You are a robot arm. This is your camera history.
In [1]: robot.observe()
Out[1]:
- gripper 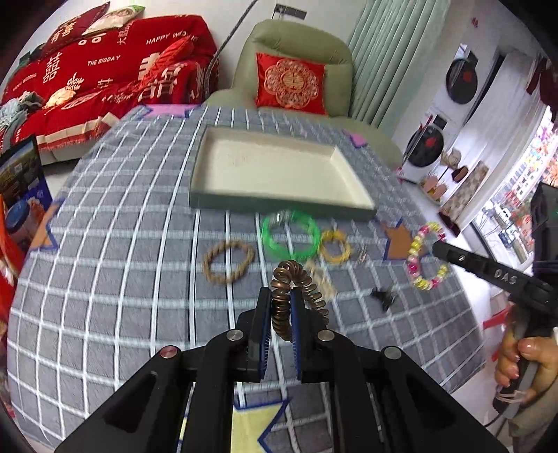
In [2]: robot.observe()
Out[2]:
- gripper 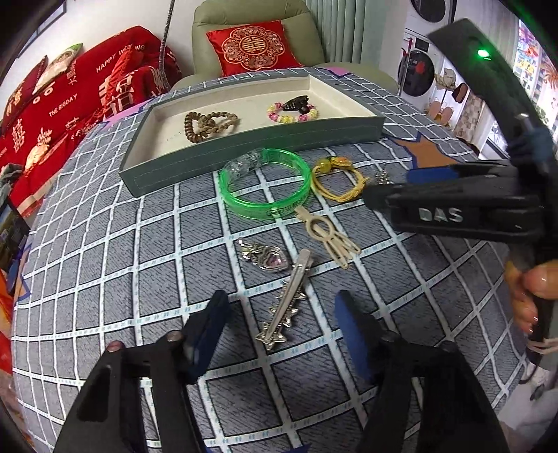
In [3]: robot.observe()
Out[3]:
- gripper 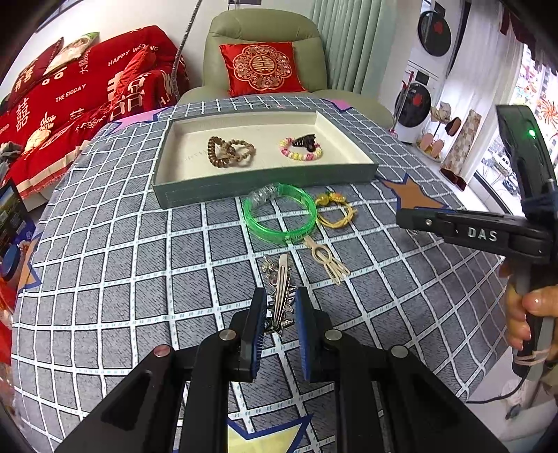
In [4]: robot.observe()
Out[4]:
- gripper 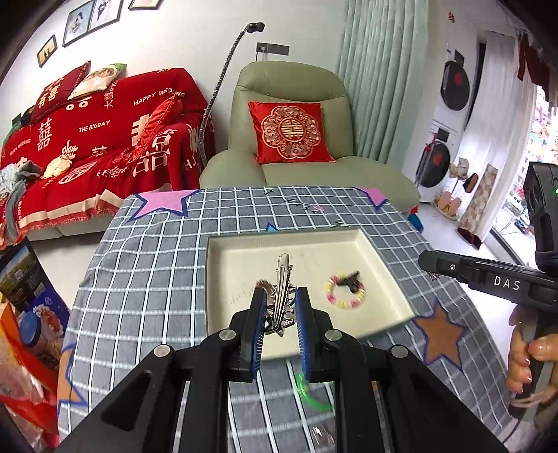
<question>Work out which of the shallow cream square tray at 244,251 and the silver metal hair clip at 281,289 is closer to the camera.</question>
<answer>the silver metal hair clip</answer>
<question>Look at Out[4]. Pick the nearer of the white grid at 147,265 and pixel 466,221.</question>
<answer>the white grid at 147,265</answer>
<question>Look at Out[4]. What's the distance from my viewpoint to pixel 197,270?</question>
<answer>32.9 centimetres</answer>
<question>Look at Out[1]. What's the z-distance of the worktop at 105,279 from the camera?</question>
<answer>17.2 centimetres</answer>
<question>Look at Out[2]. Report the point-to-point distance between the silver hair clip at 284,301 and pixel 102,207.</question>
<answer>21.8 centimetres</answer>
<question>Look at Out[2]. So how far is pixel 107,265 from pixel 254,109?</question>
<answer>27.0 centimetres</answer>
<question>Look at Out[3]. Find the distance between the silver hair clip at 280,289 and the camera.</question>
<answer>13.1 centimetres</answer>
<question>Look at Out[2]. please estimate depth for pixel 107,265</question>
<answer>13.8 centimetres</answer>
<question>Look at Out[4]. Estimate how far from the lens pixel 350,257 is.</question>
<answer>38.8 centimetres</answer>
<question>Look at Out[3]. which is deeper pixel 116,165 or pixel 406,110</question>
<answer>pixel 406,110</answer>
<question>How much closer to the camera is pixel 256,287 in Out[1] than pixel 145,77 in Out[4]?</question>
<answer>71.1 centimetres</answer>
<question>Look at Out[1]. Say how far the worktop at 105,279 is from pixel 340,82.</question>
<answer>152.3 centimetres</answer>
